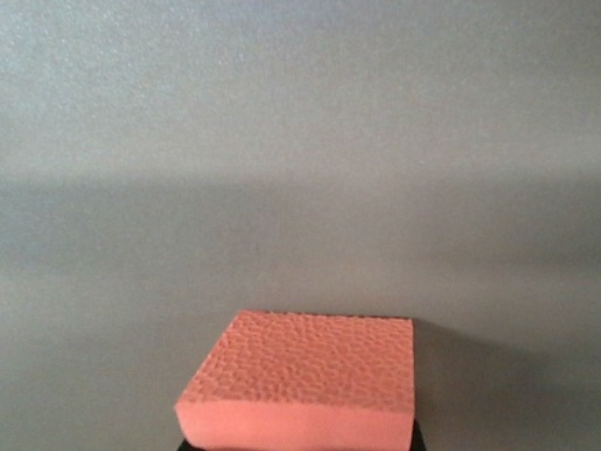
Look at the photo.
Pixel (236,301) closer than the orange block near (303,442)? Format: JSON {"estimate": false}
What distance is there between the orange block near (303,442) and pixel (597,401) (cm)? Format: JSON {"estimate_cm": 11.0}
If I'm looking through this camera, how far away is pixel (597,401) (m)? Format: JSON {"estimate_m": 0.170}
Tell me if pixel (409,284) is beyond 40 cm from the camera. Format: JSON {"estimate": false}
